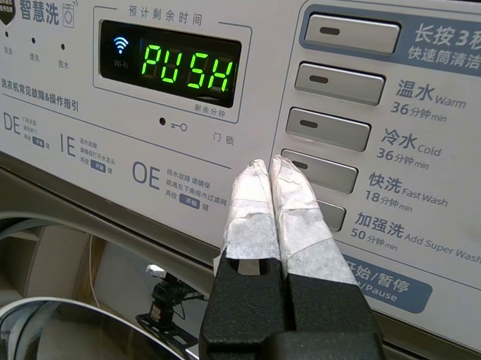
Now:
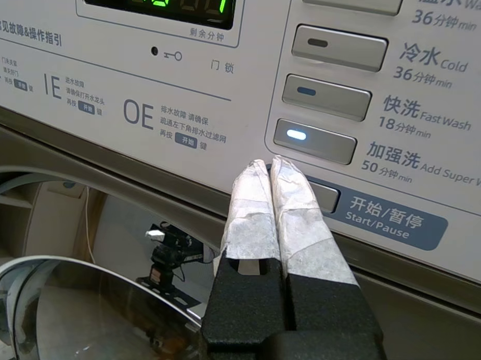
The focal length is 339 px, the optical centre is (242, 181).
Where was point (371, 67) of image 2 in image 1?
[356, 147]
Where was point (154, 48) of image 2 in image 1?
[162, 118]
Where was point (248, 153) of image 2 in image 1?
hidden
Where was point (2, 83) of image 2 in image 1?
[21, 139]
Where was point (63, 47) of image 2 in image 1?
[80, 112]
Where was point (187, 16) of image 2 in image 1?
[192, 94]
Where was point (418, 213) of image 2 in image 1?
[405, 278]
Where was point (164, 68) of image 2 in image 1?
[171, 137]
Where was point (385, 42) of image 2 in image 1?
[368, 127]
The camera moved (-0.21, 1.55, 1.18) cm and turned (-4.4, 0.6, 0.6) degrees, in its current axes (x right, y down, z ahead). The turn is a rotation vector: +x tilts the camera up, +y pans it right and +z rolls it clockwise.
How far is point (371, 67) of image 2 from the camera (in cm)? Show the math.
Match in image 1: (356, 147)
Lens distortion: small
Corrected for the turn = (356, 147) rotated by (4.4, -0.6, -0.6) degrees = (353, 119)
Disparity in y = 119 - 67 = 52 px
Pixels from centre = 119 - 181 = -62 px
Depth = (focal length · move down - pixels from centre · move ahead) / disparity = (339 · 1.55 - (-62) · 1.18) / 52 = (525.45 - (-73.16)) / 52 = 598.61 / 52 = 11.5 cm
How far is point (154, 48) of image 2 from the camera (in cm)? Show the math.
Match in image 1: (162, 118)
Lens distortion: small
Corrected for the turn = (162, 118) rotated by (4.4, -0.6, -0.6) degrees = (156, 91)
Disparity in y = 91 - 48 = 43 px
Pixels from centre = 91 - 181 = -90 px
Depth = (focal length · move down - pixels from centre · move ahead) / disparity = (339 · 1.55 - (-90) · 1.18) / 43 = (525.45 - (-106.2)) / 43 = 631.65 / 43 = 14.7 cm
